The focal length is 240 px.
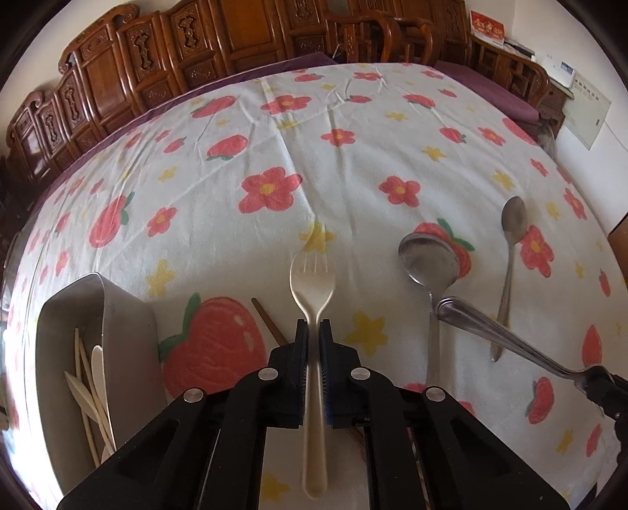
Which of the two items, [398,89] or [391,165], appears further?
[398,89]

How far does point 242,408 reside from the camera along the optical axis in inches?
2.47

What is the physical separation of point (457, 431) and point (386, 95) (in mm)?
383

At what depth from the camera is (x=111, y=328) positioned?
9.5 centimetres

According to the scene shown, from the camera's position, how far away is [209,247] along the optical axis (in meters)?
0.173

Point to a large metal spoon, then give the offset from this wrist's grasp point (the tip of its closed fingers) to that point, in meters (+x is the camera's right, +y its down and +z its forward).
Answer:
[429, 259], offset (0.078, -0.040, 0.018)

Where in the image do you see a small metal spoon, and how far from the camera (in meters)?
(514, 219), 0.148 meters

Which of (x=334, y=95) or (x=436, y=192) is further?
(x=334, y=95)

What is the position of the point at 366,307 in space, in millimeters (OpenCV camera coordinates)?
(31, 24, 141)

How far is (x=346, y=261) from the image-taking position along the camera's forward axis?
15.6cm

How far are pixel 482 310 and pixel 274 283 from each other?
141 millimetres

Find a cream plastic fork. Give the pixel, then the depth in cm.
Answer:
(312, 275), 14.3 cm

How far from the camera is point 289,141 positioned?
0.228 m

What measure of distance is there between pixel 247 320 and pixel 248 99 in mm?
343

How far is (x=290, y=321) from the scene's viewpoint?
0.142 metres

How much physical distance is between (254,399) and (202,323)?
9.6 cm

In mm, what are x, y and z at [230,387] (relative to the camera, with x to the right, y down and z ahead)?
(-49, 71, 125)

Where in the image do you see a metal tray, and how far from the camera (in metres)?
(129,342), 0.108 metres

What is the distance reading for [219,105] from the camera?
1.013 feet

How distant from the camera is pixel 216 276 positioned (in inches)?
6.31

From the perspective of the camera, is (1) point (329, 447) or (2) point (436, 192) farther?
(2) point (436, 192)
